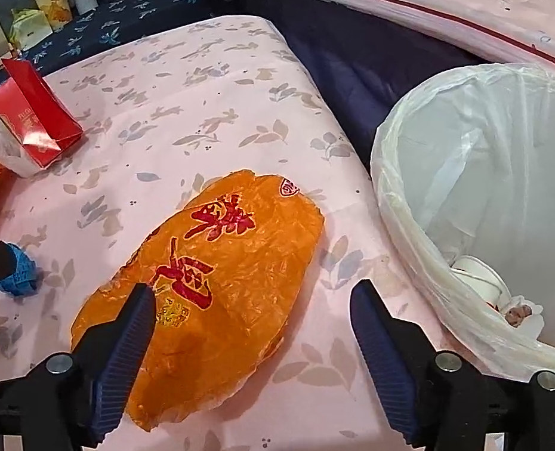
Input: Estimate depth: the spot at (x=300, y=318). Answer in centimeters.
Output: About 16.2 cm from the camera.
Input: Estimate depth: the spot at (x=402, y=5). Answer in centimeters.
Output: About 32.4 cm from the camera.
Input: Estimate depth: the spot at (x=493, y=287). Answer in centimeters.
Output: About 32.1 cm from the camera.
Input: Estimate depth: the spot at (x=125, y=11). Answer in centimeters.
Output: About 68.9 cm from the camera.
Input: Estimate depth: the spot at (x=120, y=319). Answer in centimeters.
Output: About 9.3 cm from the camera.
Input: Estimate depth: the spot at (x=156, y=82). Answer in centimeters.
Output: About 33.1 cm from the camera.
